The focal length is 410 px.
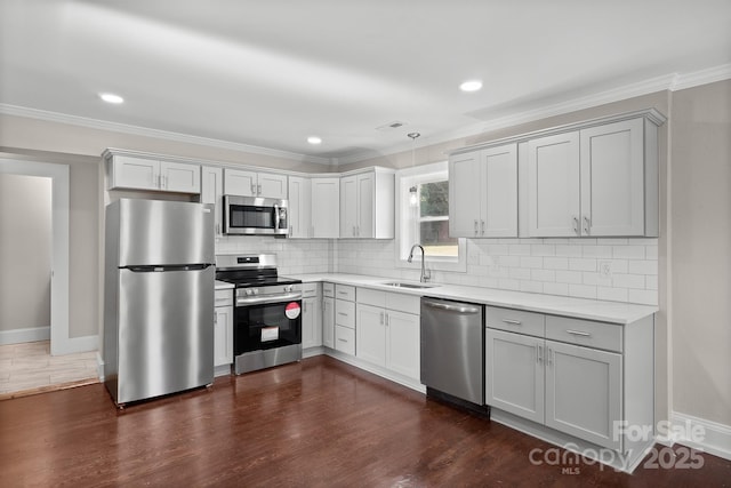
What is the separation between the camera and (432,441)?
9.37 ft

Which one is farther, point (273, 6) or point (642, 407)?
point (642, 407)

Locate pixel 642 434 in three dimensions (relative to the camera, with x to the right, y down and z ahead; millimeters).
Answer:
(1792, 1234, 2684)

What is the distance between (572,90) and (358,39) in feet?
5.91

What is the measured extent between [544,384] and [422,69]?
2.30 metres

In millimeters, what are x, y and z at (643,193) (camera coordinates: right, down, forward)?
(1831, -331, 2730)

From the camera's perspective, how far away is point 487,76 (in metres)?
2.92

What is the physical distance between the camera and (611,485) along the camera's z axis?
237 cm

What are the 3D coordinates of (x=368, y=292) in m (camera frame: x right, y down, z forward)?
(0.03, 0.50, 4.29)

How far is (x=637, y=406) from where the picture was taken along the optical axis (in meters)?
2.63

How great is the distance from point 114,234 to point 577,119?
13.1 feet

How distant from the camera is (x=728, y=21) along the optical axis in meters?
2.20

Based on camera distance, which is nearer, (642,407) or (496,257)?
(642,407)

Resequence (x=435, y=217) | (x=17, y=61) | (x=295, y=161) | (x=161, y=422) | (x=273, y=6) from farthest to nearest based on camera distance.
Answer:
1. (x=295, y=161)
2. (x=435, y=217)
3. (x=161, y=422)
4. (x=17, y=61)
5. (x=273, y=6)

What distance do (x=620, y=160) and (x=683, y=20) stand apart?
885mm

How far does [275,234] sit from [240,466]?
9.31 feet

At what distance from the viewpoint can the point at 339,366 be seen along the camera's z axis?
14.9 feet

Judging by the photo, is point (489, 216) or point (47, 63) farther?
point (489, 216)

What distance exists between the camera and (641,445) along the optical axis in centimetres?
267

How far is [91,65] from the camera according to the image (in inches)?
108

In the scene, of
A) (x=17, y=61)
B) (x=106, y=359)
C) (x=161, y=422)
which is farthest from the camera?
(x=106, y=359)

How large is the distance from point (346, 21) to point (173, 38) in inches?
39.7

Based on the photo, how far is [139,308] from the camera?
3.51 meters
